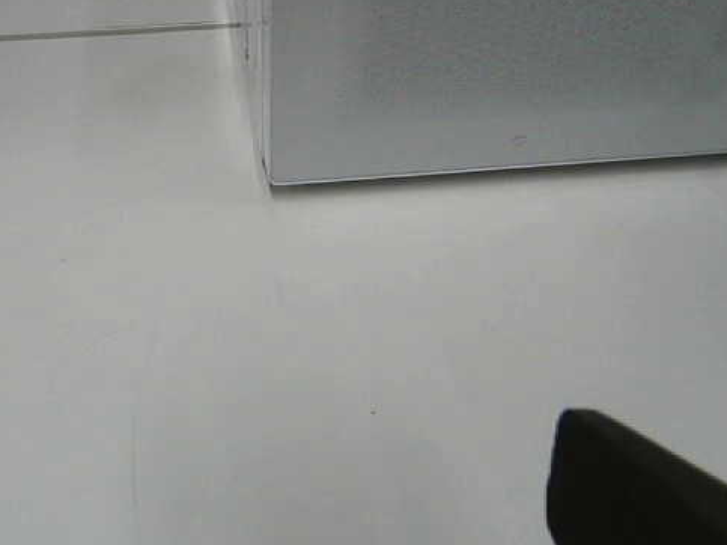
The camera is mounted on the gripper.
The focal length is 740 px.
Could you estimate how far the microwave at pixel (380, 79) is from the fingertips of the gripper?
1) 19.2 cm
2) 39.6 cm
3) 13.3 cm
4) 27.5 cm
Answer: 2)
